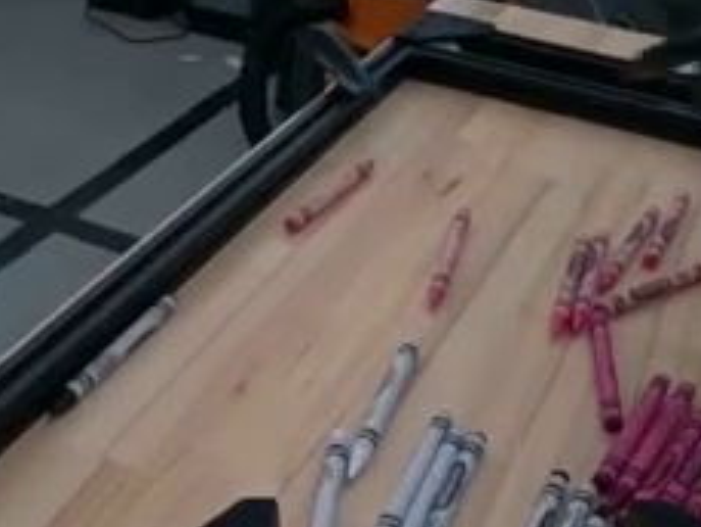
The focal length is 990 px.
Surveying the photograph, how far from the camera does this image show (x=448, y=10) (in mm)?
806

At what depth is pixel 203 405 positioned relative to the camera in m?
0.425

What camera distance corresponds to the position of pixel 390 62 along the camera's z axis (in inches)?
27.62

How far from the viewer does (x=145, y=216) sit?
217.4 cm

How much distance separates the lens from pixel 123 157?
2.384m

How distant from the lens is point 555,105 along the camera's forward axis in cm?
68.5

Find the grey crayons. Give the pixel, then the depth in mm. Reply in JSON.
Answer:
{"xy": [427, 491], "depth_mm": 379}

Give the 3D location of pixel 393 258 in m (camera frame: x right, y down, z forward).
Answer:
(0.023, -0.002, 0.529)

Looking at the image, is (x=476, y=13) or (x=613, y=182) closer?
(x=613, y=182)

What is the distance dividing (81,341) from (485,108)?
1.175ft

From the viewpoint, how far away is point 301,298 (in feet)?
1.625

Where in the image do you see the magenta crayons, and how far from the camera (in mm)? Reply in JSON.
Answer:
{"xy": [659, 436], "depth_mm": 409}

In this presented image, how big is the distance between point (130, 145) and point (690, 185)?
198.5 centimetres

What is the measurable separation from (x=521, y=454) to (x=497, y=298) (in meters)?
0.113

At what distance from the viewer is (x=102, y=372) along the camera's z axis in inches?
17.08

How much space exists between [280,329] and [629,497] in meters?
0.180

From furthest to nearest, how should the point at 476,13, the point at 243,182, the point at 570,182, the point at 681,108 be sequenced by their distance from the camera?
the point at 476,13 → the point at 681,108 → the point at 570,182 → the point at 243,182

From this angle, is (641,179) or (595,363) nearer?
(595,363)

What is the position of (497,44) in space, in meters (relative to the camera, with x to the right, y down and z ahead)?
(0.108, -0.157, 0.739)
